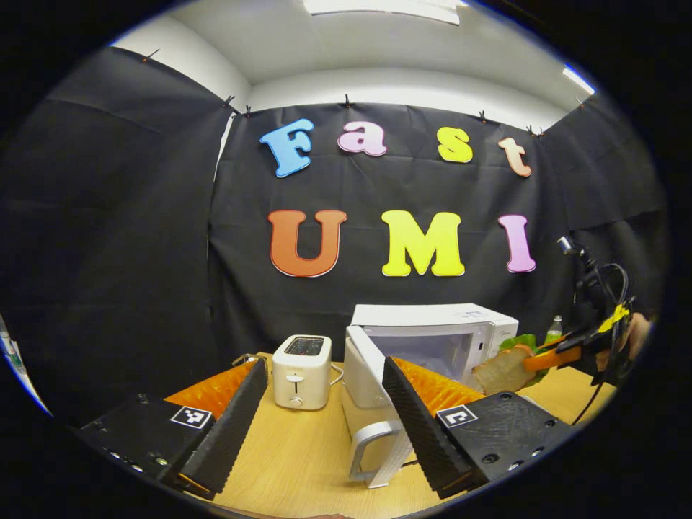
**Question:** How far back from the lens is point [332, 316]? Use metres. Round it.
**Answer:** 0.83m

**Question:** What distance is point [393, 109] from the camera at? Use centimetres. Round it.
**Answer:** 90cm

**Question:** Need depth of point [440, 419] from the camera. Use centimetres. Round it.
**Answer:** 6cm

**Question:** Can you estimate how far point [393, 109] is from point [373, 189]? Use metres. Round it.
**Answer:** 0.55m

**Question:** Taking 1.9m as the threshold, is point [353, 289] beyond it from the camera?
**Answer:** no

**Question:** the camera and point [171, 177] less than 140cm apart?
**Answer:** yes

